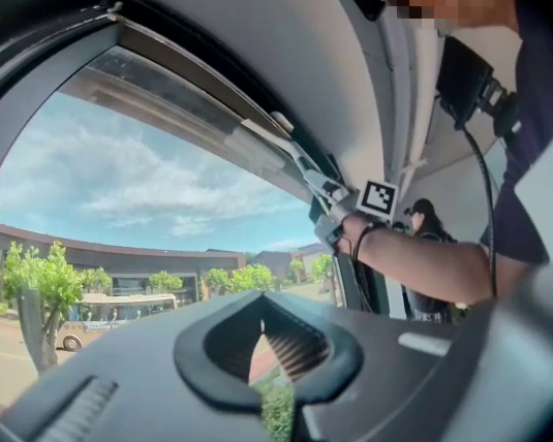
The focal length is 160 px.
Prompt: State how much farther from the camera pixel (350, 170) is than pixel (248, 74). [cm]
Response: 61.8

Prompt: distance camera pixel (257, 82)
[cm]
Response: 23.6

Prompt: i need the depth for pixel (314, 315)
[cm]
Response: 7.6

